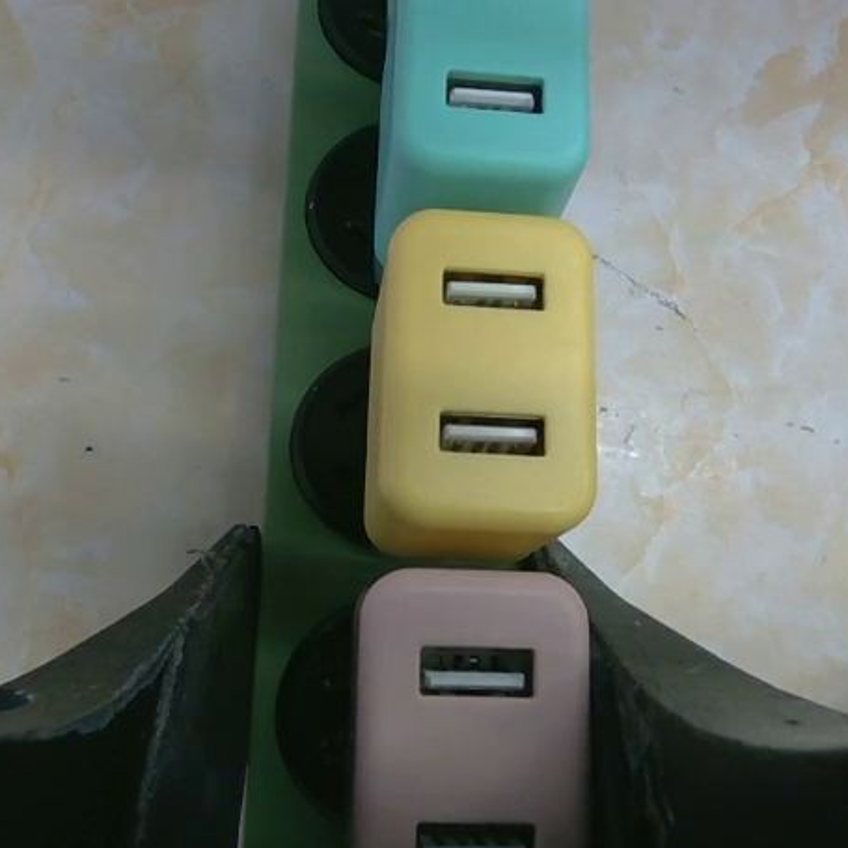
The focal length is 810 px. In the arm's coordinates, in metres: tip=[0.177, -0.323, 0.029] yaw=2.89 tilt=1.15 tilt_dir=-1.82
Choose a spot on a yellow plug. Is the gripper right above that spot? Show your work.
Yellow plug: pixel (481, 465)
Where the gripper would land: (393, 551)
Gap right in the picture ≈ 0.009 m
Gap up in the picture ≈ 0.000 m
Picture right, in the arm's axes = (cos(yaw), sin(yaw)) = (cos(2.89), sin(2.89)) = (-0.969, 0.249)
Picture up, in the arm's axes = (-sin(yaw), cos(yaw)) = (-0.249, -0.969)
Move = gap right × picture right + gap up × picture up = 0.009 × (-0.969, 0.249) + 0.000 × (-0.249, -0.969) = (-0.009, 0.002) m
Goal = tip + move = (0.177, -0.323) + (-0.009, 0.002) = (0.168, -0.321) m
Length of the move = √((-0.009)² + 0.002²) = 0.009 m
Lined up (within 0.02 m)? 0.009 < 0.02, so yes
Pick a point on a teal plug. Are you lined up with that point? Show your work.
Teal plug: pixel (487, 56)
Where the gripper would land: (393, 551)
Gap right in the picture ≈ 0.011 m
Gap up in the picture ≈ 0.053 m
Picture right, in the arm's axes = (cos(yaw), sin(yaw)) = (cos(2.89), sin(2.89)) = (-0.969, 0.249)
Picture up, in the arm's axes = (-sin(yaw), cos(yaw)) = (-0.249, -0.969)
Move = gap right × picture right + gap up × picture up = 0.011 × (-0.969, 0.249) + 0.053 × (-0.249, -0.969) = (-0.024, -0.049) m
Goal = tip + move = (0.177, -0.323) + (-0.024, -0.049) = (0.153, -0.372) m
Length of the move = √((-0.024)² + (-0.049)²) = 0.055 m
Lined up (within 0.02 m)? 0.055 ≥ 0.02, so no
